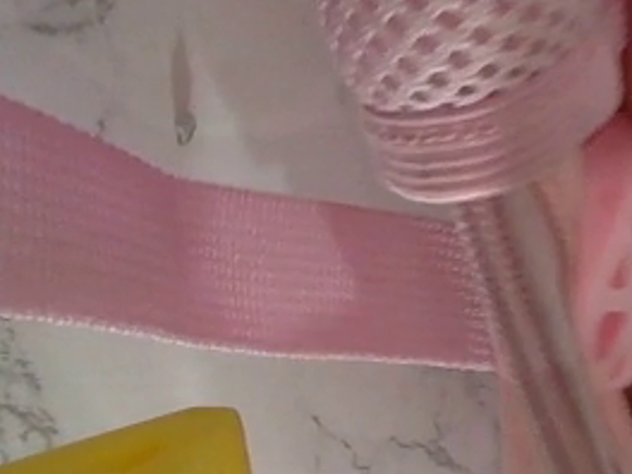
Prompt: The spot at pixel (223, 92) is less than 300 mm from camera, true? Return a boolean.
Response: True

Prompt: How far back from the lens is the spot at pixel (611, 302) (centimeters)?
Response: 11.6 cm from the camera.

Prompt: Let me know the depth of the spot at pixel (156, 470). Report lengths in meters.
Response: Approximately 0.081 m.

